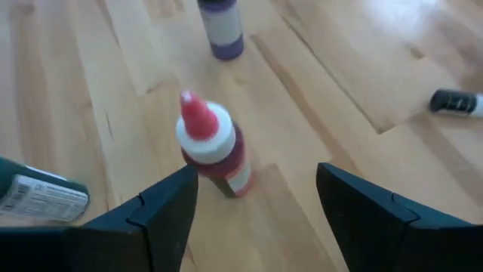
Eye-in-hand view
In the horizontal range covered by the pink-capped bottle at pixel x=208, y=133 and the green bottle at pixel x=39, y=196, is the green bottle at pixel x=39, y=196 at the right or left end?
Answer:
Left
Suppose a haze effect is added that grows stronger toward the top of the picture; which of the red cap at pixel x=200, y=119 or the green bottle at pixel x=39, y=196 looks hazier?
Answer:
The red cap
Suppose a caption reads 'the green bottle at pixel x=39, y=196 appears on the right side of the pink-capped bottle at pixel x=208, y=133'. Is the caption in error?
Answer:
Yes
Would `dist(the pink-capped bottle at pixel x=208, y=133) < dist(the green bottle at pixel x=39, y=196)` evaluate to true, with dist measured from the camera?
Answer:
Yes
